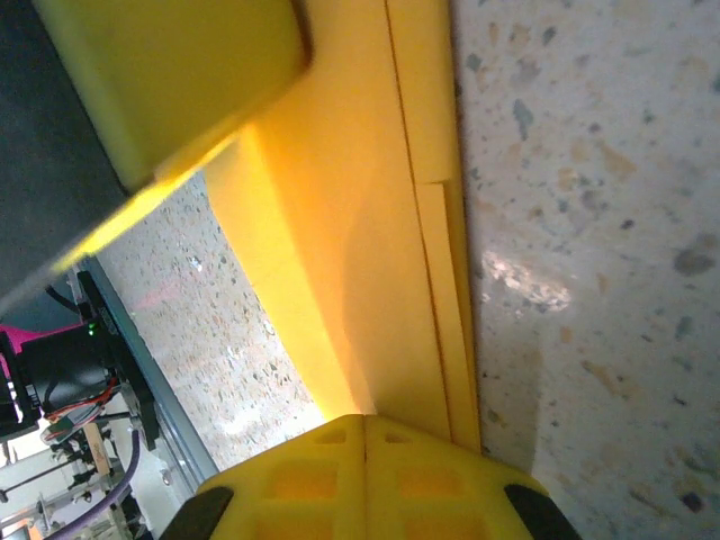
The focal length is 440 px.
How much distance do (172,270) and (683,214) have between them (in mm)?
187

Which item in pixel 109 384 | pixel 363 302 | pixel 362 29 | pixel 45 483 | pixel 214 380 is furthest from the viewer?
pixel 45 483

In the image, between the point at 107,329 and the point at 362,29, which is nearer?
the point at 362,29

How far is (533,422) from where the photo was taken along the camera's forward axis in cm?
6.3

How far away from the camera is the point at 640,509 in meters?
0.05

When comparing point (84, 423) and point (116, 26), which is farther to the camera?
point (84, 423)

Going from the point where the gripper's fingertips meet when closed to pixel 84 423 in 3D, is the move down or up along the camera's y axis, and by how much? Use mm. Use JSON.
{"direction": "down", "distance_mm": 97}

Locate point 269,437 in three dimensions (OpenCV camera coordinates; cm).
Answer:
(-3.2, 5.6, 15.0)

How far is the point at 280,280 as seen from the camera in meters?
0.11

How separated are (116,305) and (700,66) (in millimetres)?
405

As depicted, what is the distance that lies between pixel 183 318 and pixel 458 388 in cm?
15.9

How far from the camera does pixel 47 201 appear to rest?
0.201 ft

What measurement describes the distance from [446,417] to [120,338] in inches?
14.45

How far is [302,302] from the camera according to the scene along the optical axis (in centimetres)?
10.6

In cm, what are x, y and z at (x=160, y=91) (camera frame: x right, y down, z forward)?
(-2.7, -2.5, 6.0)

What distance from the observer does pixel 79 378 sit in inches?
14.21

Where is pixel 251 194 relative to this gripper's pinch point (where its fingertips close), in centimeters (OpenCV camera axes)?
(-2.9, -5.5, 1.7)

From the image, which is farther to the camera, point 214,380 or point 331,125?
point 214,380

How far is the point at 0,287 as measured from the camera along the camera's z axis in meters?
0.07

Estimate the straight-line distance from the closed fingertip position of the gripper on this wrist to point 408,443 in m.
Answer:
0.02

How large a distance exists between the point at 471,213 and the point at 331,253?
36 mm

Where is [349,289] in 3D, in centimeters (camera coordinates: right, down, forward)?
(-0.2, 0.3, 8.9)

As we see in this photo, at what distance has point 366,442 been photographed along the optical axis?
77 millimetres

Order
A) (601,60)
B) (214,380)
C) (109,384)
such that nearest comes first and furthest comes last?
(601,60) < (214,380) < (109,384)

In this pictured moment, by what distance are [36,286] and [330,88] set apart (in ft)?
0.18

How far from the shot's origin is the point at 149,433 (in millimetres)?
342

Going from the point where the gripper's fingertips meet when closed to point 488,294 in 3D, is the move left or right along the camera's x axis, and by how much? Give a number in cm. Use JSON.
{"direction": "right", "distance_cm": 1.7}
